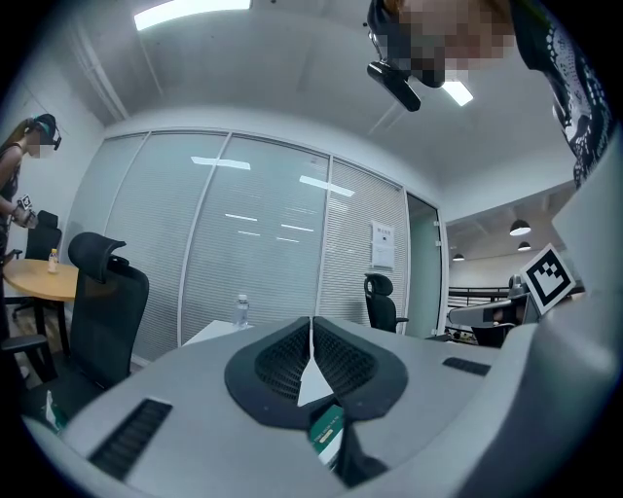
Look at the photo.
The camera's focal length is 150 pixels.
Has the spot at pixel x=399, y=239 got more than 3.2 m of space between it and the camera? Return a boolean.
False

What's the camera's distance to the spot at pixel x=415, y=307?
Along the camera's viewing axis, the spot at pixel x=415, y=307 is 1.88 m out.

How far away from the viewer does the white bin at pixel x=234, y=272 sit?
I don't see any white bin in this image.

